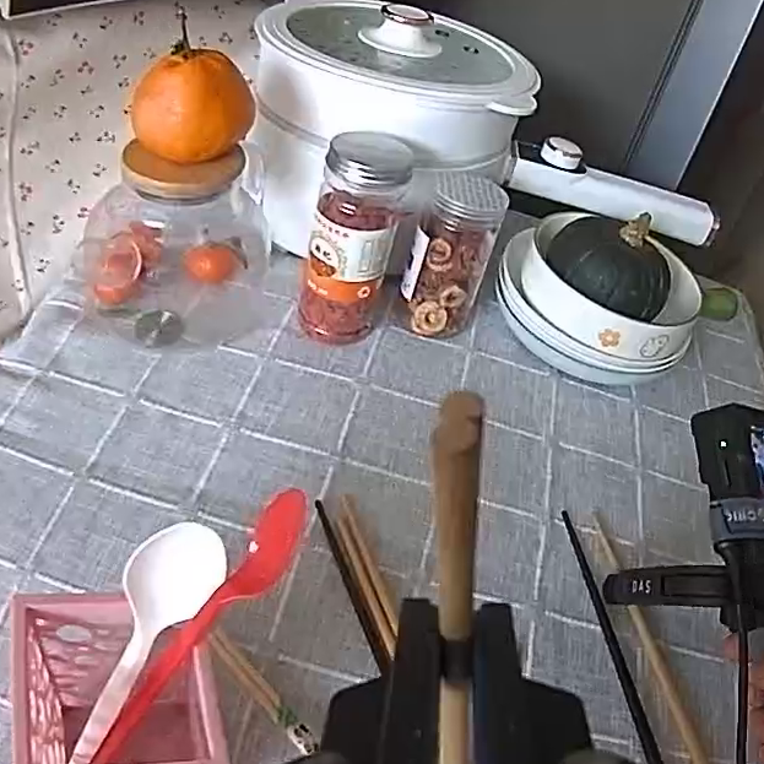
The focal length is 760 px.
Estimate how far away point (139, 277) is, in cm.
47.7
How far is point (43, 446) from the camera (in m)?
0.411
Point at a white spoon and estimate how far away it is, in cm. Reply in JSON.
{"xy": [177, 568], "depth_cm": 25.3}
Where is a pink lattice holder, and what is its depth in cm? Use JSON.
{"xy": [68, 645], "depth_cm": 27.3}
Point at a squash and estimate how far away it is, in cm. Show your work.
Pixel: (612, 263)
Edges: (563, 229), (670, 282)
Size in the image = √((670 - 563)² + (282 - 229)²) = 119 px
Real size ≈ 9.2 cm
Distance from the camera = focal length × real size / size in the image = 760 × 9.2 / 119 = 58.8 cm
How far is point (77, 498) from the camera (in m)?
0.395
